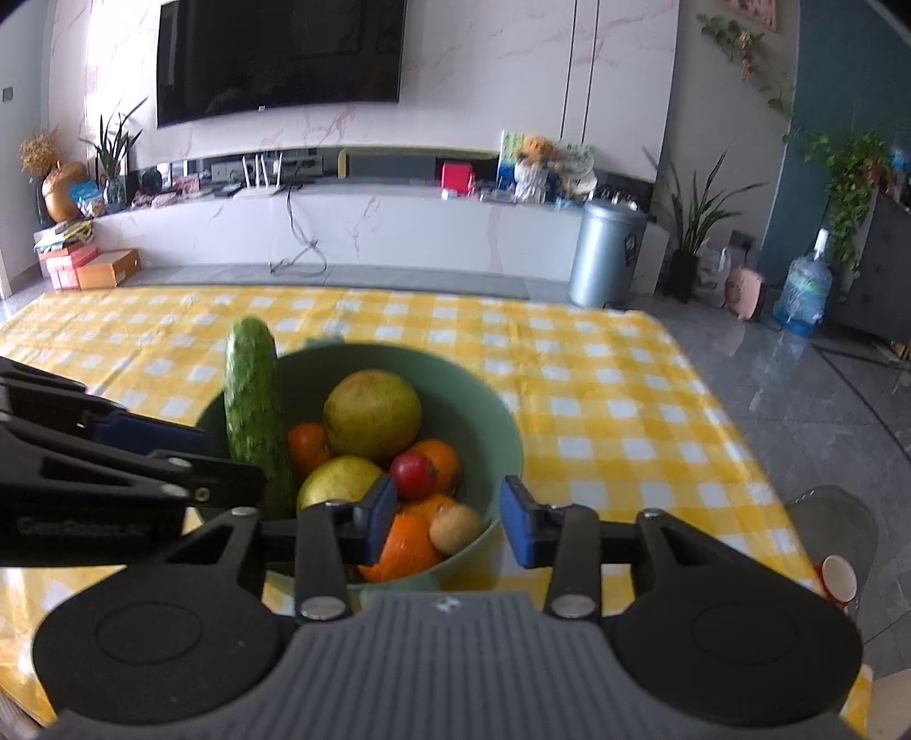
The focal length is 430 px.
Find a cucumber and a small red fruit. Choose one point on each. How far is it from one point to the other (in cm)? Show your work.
Cucumber: at (257, 440), depth ~ 22.8 cm
Small red fruit: at (413, 473), depth ~ 24.9 cm
Gap across the image ~ 9.1 cm
Depth gap = 24.9 - 22.8 = 2.1 cm
Straight-line distance = sqrt(gap across the image**2 + depth gap**2) = sqrt(9.1**2 + 2.1**2) = 9.3 cm
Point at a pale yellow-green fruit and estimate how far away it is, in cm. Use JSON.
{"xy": [346, 476], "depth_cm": 23.2}
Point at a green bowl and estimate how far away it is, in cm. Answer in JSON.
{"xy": [463, 412], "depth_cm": 29.7}
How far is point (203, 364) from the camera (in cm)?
41.1
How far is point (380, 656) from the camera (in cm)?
4.5
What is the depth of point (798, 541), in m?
0.263
